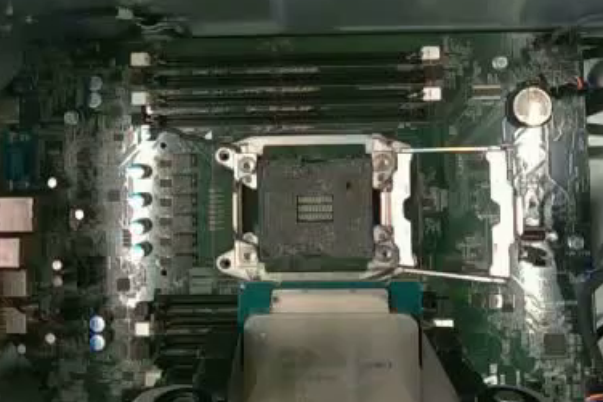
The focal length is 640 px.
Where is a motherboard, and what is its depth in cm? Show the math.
Location: (186, 167)
Edges: (32, 225), (590, 221)
Span in pixels = sqrt((590 - 32)**2 + (225 - 221)**2) = 558 px
Real span ~ 28.5 cm
Distance from the camera = focal length * real span / span in pixels = 640 * 28.5 / 558 = 32.7 cm
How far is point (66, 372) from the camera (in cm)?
32.7
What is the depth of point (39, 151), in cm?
33.6
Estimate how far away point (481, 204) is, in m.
0.329
